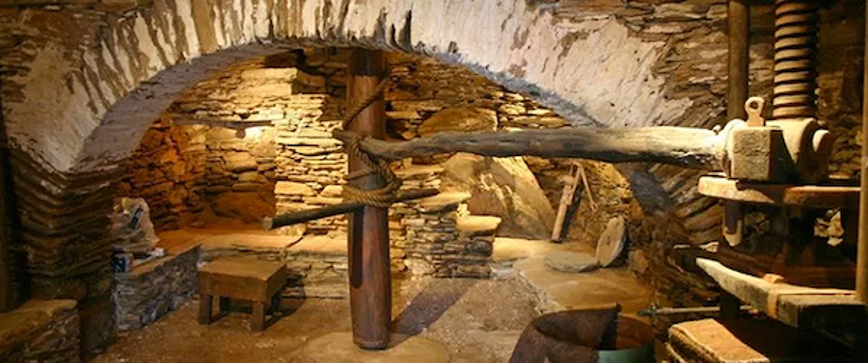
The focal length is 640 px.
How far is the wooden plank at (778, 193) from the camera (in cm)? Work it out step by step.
Opposite edges: (697, 186), (859, 198)
Physical size ≈ 34.6 cm
Size in the image = √((859 - 697)² + (198 - 186)²) = 162 px
Distance = focal length · physical size / size in the image = 640 · 34.6 / 162 = 136.7 cm
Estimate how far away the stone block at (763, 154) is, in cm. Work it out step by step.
Opposite edges: (728, 156), (790, 157)
Physical size ≈ 13.8 cm
Size in the image = √((790 - 728)² + (157 - 156)²) = 62 px
Distance = focal length · physical size / size in the image = 640 · 13.8 / 62 = 142.5 cm
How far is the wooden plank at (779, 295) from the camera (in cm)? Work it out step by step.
Opposite edges: (698, 267), (864, 303)
Physical size ≈ 34.3 cm
Size in the image = √((864 - 698)² + (303 - 267)²) = 170 px
Distance = focal length · physical size / size in the image = 640 · 34.3 / 170 = 129.1 cm
